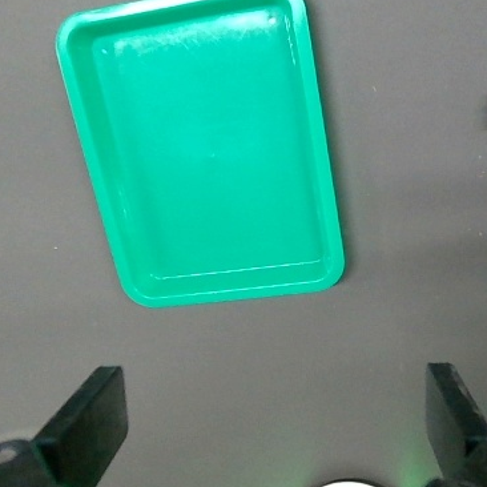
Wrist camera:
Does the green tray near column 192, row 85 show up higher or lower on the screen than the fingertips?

Higher.

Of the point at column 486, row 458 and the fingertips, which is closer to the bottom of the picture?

The point at column 486, row 458.

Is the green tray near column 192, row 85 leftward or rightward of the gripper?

Left.

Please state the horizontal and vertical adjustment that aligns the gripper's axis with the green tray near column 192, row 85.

Left by 4.6 inches, then up by 6.1 inches.

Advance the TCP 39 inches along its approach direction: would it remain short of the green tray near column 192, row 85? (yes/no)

No.

